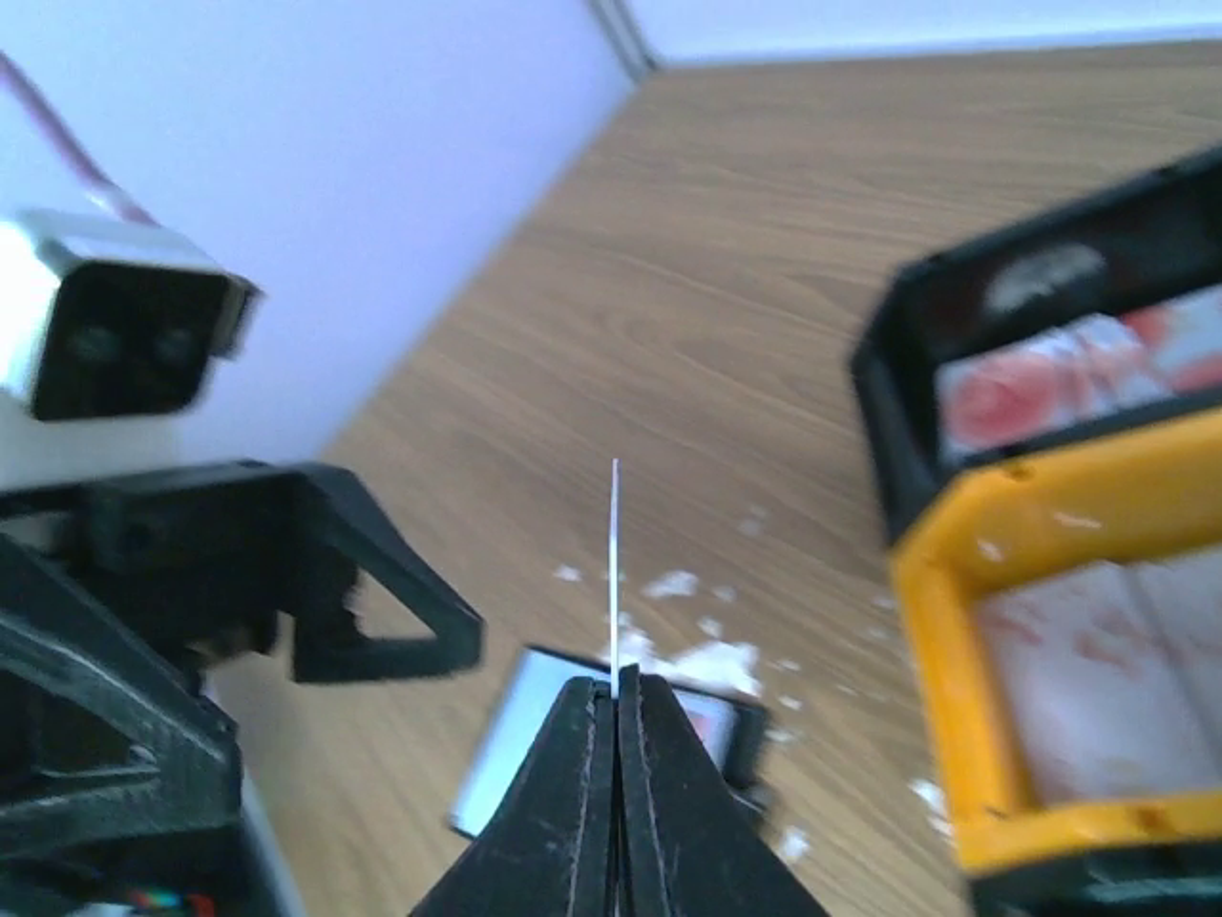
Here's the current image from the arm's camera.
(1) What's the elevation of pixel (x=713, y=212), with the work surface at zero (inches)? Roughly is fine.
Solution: 0
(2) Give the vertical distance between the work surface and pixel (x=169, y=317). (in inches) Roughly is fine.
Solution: 11
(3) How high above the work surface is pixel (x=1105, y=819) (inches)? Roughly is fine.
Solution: 3
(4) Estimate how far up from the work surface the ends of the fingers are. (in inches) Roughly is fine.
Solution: 10
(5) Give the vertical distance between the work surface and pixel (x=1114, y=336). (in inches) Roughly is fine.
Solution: 1
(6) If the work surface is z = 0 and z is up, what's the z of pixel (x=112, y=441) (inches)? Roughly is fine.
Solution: 11
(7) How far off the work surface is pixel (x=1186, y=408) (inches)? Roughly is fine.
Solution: 3
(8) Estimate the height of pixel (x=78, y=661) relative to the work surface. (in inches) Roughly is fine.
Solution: 11
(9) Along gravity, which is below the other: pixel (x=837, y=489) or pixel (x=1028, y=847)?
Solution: pixel (x=837, y=489)
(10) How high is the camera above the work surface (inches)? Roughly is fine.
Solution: 13
